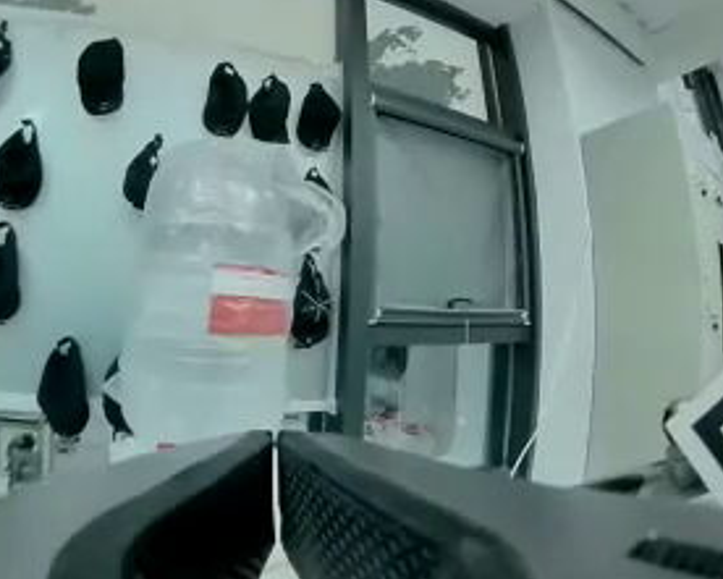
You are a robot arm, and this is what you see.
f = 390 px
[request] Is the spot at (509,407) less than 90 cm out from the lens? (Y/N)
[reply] N
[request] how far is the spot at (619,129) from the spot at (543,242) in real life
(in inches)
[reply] I get 22 in.
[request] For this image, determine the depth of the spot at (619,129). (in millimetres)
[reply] Around 1417 mm.
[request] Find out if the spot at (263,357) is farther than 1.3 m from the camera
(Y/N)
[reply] N
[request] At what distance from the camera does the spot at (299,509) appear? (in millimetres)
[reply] Close to 104 mm.
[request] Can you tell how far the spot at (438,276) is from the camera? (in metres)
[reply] It's roughly 1.51 m from the lens.
